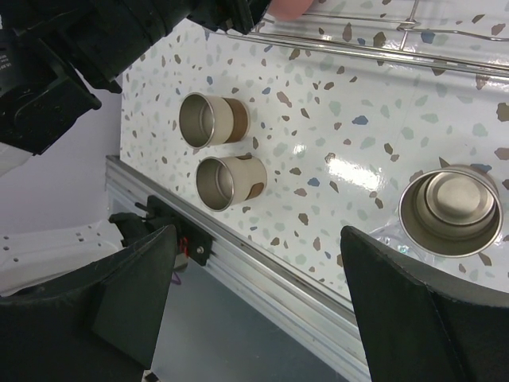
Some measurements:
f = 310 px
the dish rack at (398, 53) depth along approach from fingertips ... 254 mm
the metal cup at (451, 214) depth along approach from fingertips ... 117 mm
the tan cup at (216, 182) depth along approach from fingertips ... 242 mm
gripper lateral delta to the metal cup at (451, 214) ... Right: 207 mm
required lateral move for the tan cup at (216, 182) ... Left
